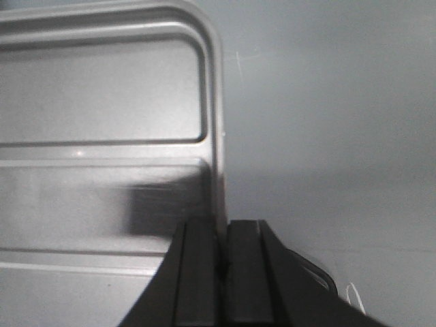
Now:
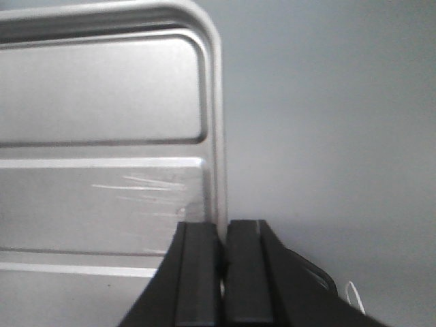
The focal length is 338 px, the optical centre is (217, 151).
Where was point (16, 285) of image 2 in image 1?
[11, 289]
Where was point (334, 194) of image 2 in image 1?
[334, 194]
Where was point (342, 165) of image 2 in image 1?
[341, 165]
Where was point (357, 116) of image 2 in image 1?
[356, 116]
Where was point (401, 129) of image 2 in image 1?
[400, 129]
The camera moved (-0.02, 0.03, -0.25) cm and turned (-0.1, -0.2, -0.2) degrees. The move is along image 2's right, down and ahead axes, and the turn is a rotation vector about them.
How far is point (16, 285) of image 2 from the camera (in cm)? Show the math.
Match in image 1: (11, 289)
Lens distortion: small
Corrected for the turn = (11, 289) rotated by (0.1, 0.2, 0.2) degrees = (12, 287)
Shift in x = 12 - 16 = -4 px, too small to triangulate
Estimated depth ≈ 14.9 cm
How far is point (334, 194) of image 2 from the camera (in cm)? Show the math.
Match in image 1: (334, 194)
Lens distortion: small
Corrected for the turn = (334, 194) rotated by (0.1, 0.2, 0.2) degrees = (335, 194)
Shift in x = 335 - 334 = 1 px, too small to triangulate
Estimated depth ≈ 93.2 cm
